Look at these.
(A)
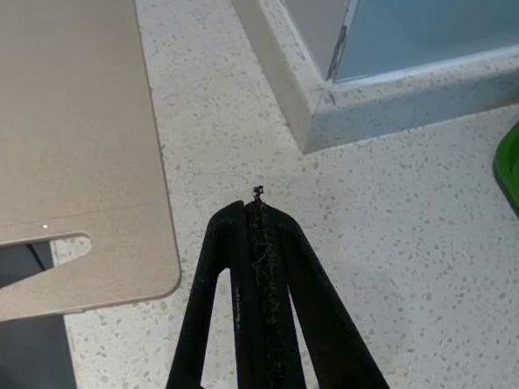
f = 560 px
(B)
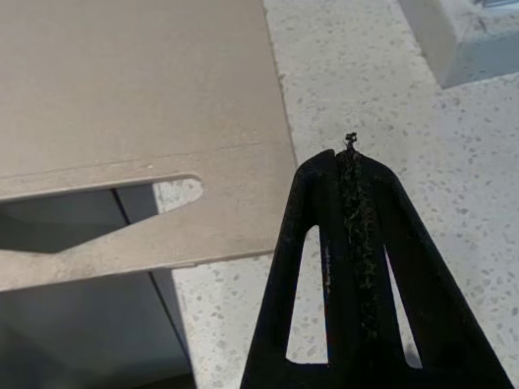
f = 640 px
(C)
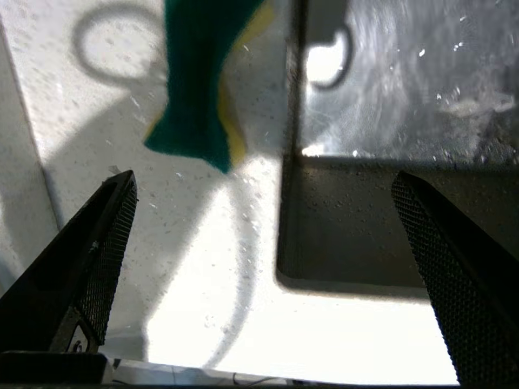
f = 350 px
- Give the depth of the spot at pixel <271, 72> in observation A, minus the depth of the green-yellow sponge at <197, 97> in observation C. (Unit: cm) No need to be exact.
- 22 centimeters
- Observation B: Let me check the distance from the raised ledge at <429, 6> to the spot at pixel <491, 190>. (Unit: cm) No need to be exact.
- 11 centimeters
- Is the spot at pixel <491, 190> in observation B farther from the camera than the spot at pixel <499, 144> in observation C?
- No
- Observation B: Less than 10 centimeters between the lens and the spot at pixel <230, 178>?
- No
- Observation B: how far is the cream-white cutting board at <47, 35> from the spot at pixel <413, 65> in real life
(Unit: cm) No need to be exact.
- 21 centimeters
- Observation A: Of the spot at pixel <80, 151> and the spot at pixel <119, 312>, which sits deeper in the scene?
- The spot at pixel <80, 151>
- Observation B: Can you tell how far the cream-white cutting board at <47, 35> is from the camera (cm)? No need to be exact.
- 36 centimeters
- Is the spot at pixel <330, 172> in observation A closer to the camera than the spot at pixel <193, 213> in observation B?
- No
